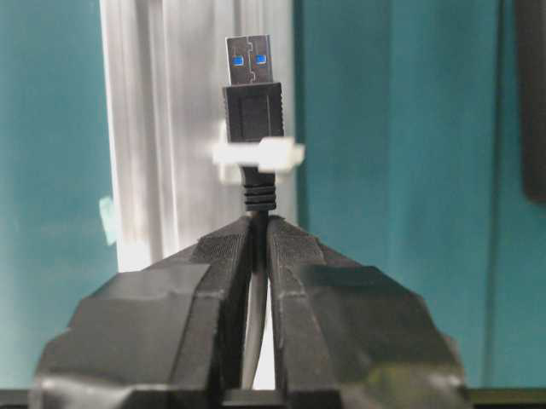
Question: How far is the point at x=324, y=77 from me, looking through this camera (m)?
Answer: 0.21 m

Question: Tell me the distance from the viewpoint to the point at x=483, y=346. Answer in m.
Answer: 0.24 m

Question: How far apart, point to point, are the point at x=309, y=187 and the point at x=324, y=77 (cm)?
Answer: 4 cm

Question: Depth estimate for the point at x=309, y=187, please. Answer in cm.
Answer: 21 cm

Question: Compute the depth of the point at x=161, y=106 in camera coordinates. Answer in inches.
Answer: 7 in

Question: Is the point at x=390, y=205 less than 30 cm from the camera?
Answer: yes

